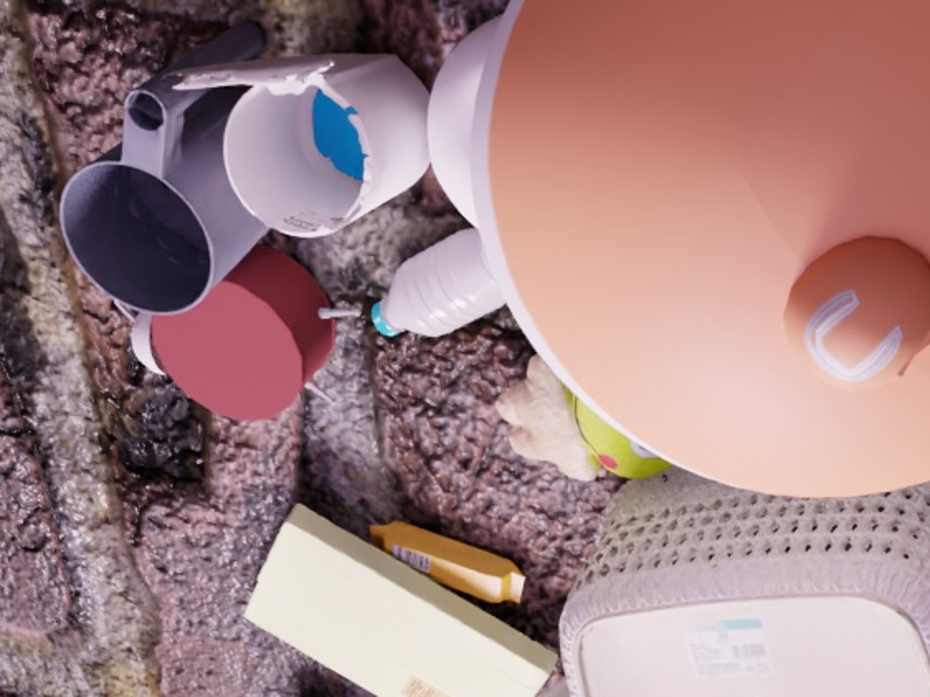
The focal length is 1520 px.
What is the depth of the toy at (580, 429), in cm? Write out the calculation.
Edge pixels: (530, 358), (666, 470)
Real size ≈ 9.4 cm
Size in the image = sqrt((666 - 530)^2 + (470 - 358)^2) = 176 px
Depth = focal length * real size / size in the image = 1520 * 9.4 / 176 = 81.2 cm
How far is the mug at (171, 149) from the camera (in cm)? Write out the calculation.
Edge pixels: (265, 36), (66, 247)
Real size ≈ 14.6 cm
Size in the image = sqrt((265 - 66)^2 + (247 - 36)^2) = 290 px
Depth = focal length * real size / size in the image = 1520 * 14.6 / 290 = 76.5 cm
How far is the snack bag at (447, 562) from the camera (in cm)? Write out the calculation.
Edge pixels: (370, 532), (523, 590)
Real size ≈ 9.9 cm
Size in the image = sqrt((523 - 370)^2 + (590 - 532)^2) = 164 px
Depth = focal length * real size / size in the image = 1520 * 9.9 / 164 = 91.8 cm
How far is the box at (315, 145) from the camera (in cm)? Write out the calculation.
Edge pixels: (175, 90), (427, 90)
Real size ≈ 11.6 cm
Size in the image = 427 - 175 = 252 px
Depth = focal length * real size / size in the image = 1520 * 11.6 / 252 = 70.0 cm
